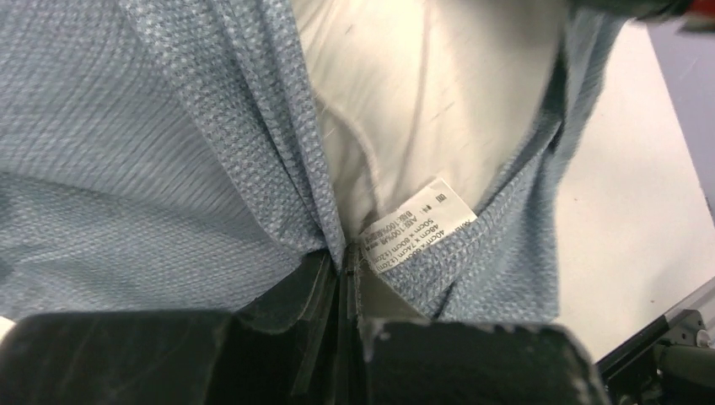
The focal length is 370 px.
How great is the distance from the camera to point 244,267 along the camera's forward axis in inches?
6.39

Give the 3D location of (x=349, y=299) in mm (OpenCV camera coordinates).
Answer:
(-1, 22, 88)

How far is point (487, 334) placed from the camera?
33 mm

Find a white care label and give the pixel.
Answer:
(416, 226)

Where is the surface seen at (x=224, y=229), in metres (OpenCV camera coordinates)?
(-0.057, 0.010, 0.160)

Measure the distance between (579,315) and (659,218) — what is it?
0.641 feet

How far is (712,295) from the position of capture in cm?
45.0

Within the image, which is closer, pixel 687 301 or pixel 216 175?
pixel 216 175

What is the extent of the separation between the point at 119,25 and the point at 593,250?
412mm

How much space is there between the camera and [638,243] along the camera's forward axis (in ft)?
1.312

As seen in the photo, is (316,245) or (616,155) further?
(616,155)

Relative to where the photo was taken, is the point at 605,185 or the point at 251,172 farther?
the point at 605,185

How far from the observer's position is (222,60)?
137 millimetres

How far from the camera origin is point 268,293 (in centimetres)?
9.0

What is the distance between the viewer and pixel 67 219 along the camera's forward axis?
0.149 m

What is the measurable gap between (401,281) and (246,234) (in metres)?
0.073

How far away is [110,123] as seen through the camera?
14.2 centimetres

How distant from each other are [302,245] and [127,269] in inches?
3.07
